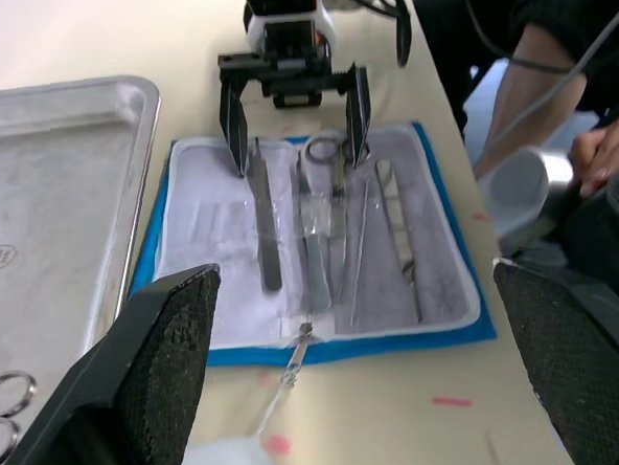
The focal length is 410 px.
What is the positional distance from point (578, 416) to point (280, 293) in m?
0.15

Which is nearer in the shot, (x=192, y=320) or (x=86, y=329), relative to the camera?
(x=192, y=320)

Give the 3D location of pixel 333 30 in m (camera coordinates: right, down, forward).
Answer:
(0.016, -0.137, 0.280)

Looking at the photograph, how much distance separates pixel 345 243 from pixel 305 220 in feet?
0.09

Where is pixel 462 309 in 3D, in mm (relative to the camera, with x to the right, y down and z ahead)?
(75, 38, 200)

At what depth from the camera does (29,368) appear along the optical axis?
0.670 feet

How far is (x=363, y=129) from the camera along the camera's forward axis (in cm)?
25.0

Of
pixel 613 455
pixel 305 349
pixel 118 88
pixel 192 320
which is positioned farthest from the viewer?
pixel 118 88

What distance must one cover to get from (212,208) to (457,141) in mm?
165

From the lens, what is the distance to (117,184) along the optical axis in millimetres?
273

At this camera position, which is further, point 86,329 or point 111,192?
point 111,192

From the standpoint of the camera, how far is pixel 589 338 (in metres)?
0.07

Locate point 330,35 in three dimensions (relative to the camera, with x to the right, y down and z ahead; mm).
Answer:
(15, -134, 278)

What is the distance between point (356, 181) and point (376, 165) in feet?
0.06

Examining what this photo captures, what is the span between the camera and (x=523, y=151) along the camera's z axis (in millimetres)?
462

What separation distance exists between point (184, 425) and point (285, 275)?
14.0cm

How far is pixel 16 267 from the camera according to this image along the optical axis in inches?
9.62

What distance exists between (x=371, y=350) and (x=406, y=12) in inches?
10.15

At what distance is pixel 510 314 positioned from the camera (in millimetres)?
95

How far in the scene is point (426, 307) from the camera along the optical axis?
203 millimetres

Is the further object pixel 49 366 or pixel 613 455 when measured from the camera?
pixel 49 366

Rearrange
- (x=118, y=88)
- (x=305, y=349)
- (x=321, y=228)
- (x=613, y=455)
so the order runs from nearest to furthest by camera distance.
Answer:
(x=613, y=455) → (x=305, y=349) → (x=321, y=228) → (x=118, y=88)

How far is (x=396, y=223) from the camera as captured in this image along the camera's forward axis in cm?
23.5
